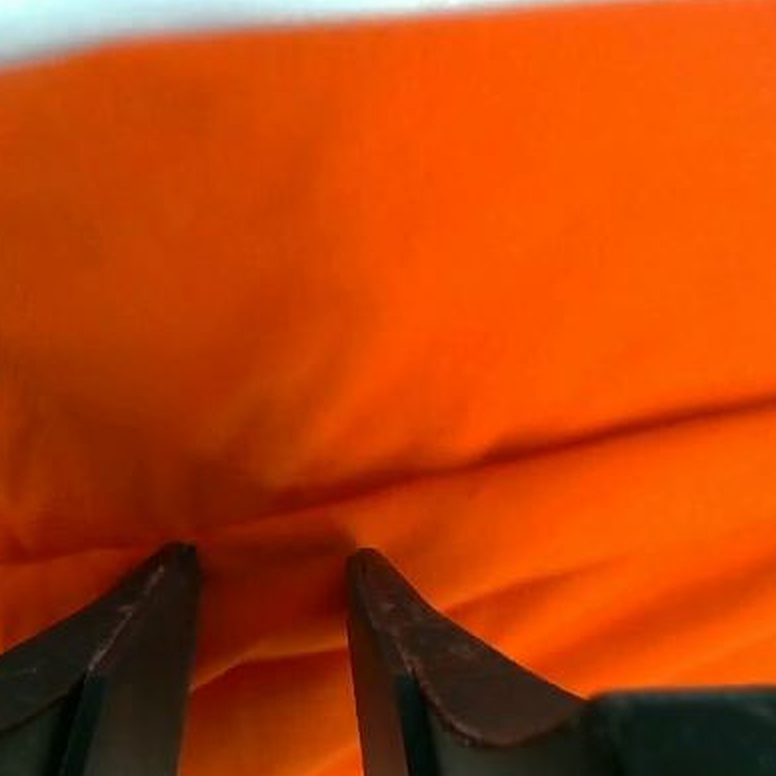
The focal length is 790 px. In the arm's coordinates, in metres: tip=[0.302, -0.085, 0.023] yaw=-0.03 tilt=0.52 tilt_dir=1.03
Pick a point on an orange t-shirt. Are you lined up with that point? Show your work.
Orange t-shirt: pixel (539, 301)
Where the gripper would land: (265, 554)
Gap right in the picture ≈ 0.053 m
Gap up in the picture ≈ 0.045 m
Picture right, in the arm's axes = (cos(yaw), sin(yaw)) = (cos(-0.03), sin(-0.03)) = (1.000, -0.030)
Picture up, in the arm's axes = (-sin(yaw), cos(yaw)) = (0.030, 1.000)
Move = gap right * picture right + gap up * picture up = 0.053 * (1.000, -0.030) + 0.045 * (0.030, 1.000) = (0.054, 0.043) m
New position = tip + move = (0.302, -0.085) + (0.054, 0.043) = (0.356, -0.042) m
Length of the move = sqrt(0.054^2 + 0.043^2) = 0.069 m
Lined up (within 0.02 m)? 0.069 >= 0.02, so no
